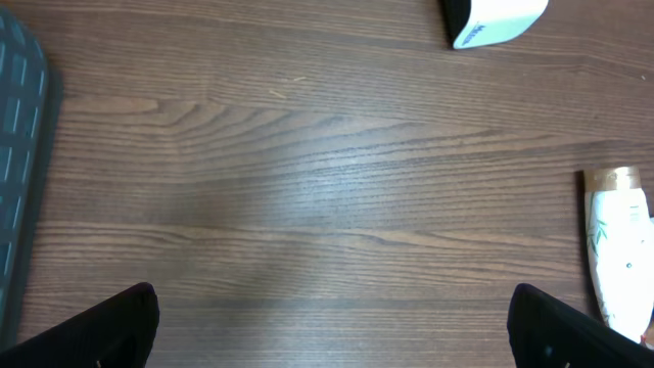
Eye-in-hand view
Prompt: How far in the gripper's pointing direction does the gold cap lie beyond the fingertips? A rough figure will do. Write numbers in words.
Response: two hundred fifty-two millimetres

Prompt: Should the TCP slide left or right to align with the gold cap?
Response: right

